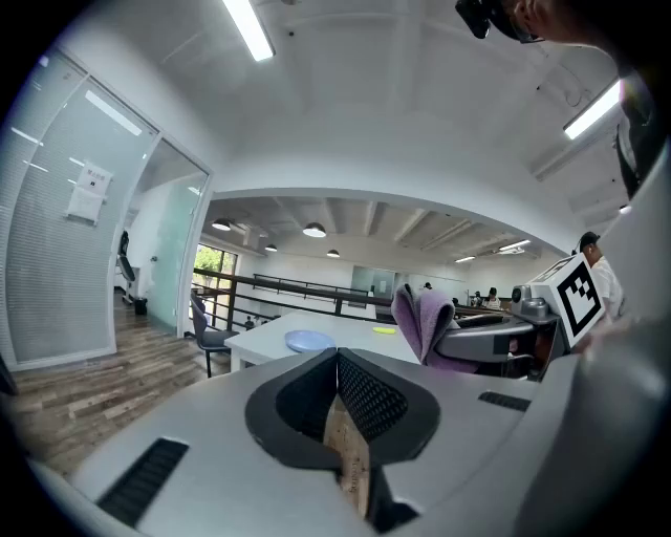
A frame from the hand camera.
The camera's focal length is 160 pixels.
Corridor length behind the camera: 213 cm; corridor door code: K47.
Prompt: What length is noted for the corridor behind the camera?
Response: 213 cm

Prompt: Checking: how far is the spot at <231, 303> from the spot at <261, 134>? I need it in metres.
Response: 2.81 m.

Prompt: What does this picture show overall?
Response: A fisheye view over a gripper's dark jaws shows a bright indoor space with a white table holding a blue plate, a purple cloth held by another device, glass partitions and a few people.

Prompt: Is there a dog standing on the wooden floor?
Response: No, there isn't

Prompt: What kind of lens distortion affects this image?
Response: Strong fisheye distortion with dark corners

